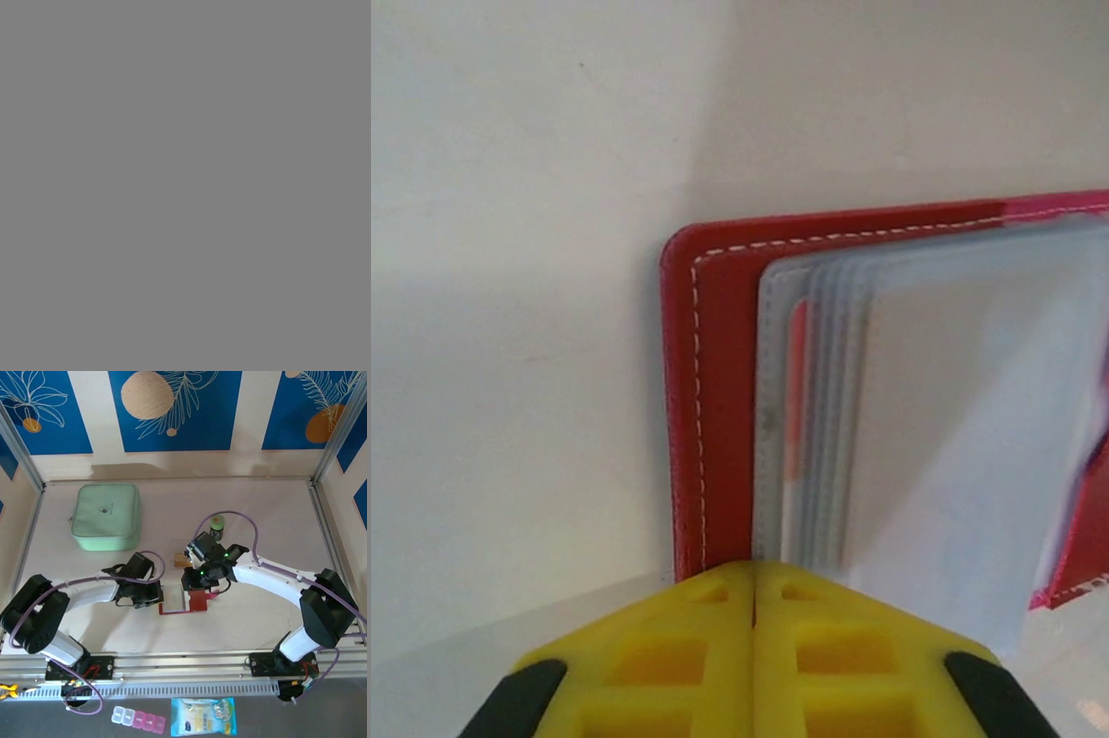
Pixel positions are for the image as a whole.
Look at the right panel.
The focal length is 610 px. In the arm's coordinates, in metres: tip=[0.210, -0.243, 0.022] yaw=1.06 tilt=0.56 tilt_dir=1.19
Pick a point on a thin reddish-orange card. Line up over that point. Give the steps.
Thin reddish-orange card: pixel (794, 386)
Going straight down, the gripper lands at: (733, 568)
Gap right in the image ≈ 0.005 m
Gap up in the image ≈ 0.035 m
Image right, in the arm's axes = (cos(yaw), sin(yaw)) = (cos(1.06), sin(1.06)) = (0.489, 0.872)
Image up, in the arm's axes = (-sin(yaw), cos(yaw)) = (-0.872, 0.489)
Move = gap right × image right + gap up × image up = 0.005 × (0.489, 0.872) + 0.035 × (-0.872, 0.489) = (-0.028, 0.021) m
New position = tip + move = (0.210, -0.243) + (-0.028, 0.021) = (0.182, -0.222) m
Distance to move = √((-0.028)² + 0.021²) = 0.035 m
Lined up to begin with (within 0.02 m)? 0.035 ≥ 0.02, so no
